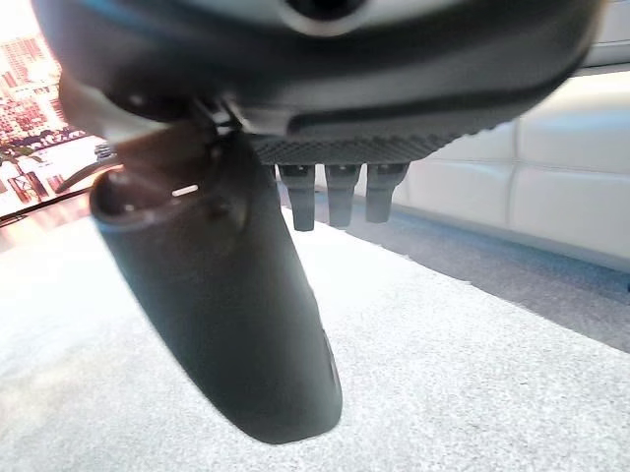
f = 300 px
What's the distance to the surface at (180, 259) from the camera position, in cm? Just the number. 5.6
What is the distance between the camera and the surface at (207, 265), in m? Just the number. 0.057
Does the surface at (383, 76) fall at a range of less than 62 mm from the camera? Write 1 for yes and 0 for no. 1
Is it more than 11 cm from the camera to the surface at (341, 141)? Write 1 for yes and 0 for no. 0
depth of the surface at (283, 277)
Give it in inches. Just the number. 2.5
